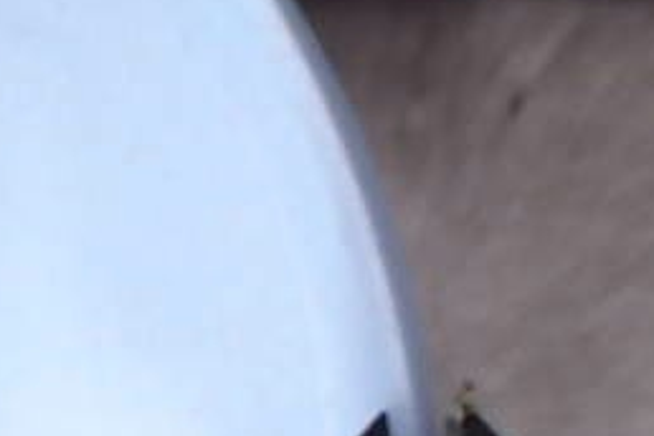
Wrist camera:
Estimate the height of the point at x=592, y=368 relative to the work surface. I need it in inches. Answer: It's 0.0 inches up.
